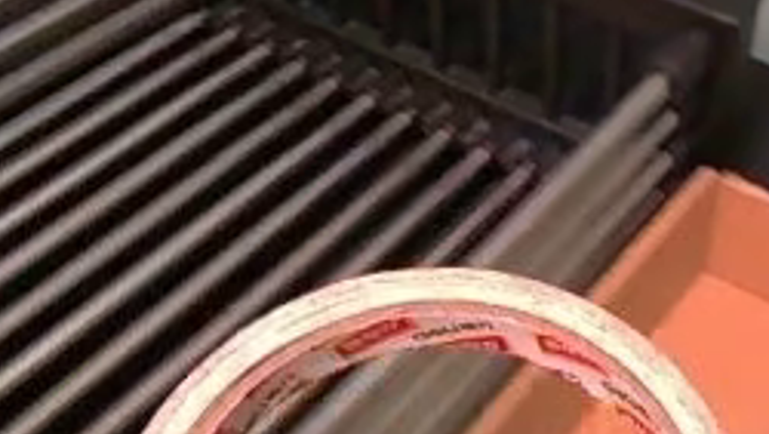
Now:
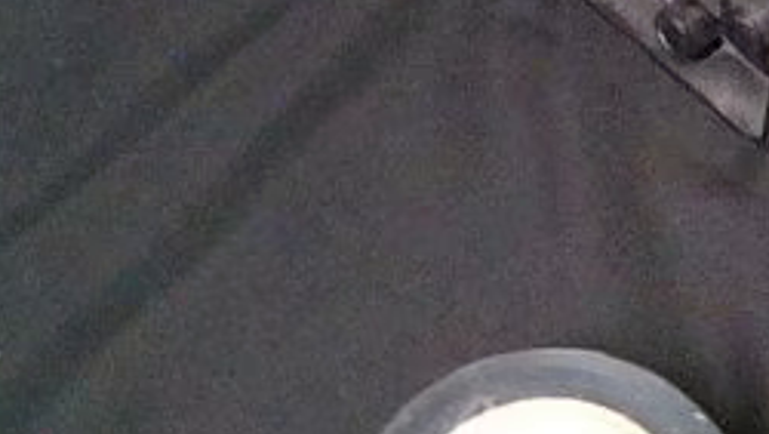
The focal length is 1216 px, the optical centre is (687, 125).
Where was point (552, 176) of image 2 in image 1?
out of view
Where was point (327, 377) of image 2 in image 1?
out of view
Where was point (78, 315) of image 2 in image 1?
out of view
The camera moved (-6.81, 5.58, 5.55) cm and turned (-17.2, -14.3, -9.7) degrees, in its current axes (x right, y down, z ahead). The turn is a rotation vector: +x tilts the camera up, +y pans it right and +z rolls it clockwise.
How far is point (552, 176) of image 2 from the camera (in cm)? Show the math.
Same point in image 1: out of view, so can't triangulate
Depth ≈ 22.6 cm
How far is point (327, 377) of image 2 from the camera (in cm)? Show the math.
Same point in image 1: out of view, so can't triangulate
Depth ≈ 20.5 cm
